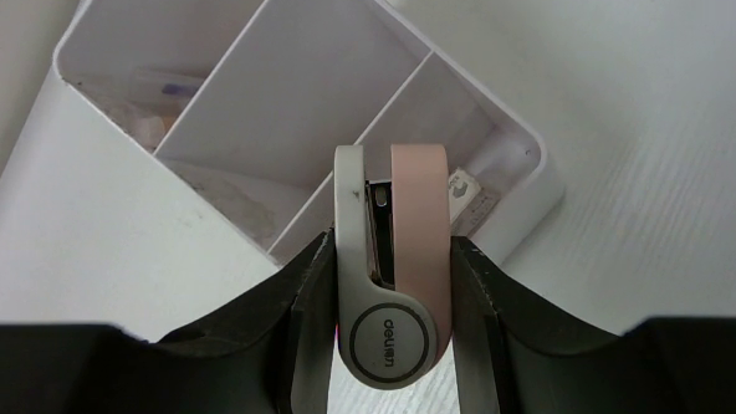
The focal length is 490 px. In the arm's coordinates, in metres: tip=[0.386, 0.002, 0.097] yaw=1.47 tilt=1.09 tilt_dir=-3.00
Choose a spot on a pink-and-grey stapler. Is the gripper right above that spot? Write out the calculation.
Pink-and-grey stapler: pixel (415, 211)
Where the gripper would land: (393, 246)
Gap right in the image ≈ 0.015 m
Gap up in the image ≈ 0.009 m
Image right, in the arm's axes = (cos(yaw), sin(yaw)) = (cos(1.47), sin(1.47)) = (0.101, 0.995)
Image up, in the arm's axes = (-sin(yaw), cos(yaw)) = (-0.995, 0.101)
Move = gap right · image right + gap up · image up = 0.015 · (0.101, 0.995) + 0.009 · (-0.995, 0.101) = (-0.007, 0.016) m
New position = tip + move = (0.386, 0.002) + (-0.007, 0.016) = (0.379, 0.018) m
Length of the move = √((-0.007)² + 0.016²) = 0.017 m
Lined up (within 0.02 m)? 0.017 < 0.02, so yes
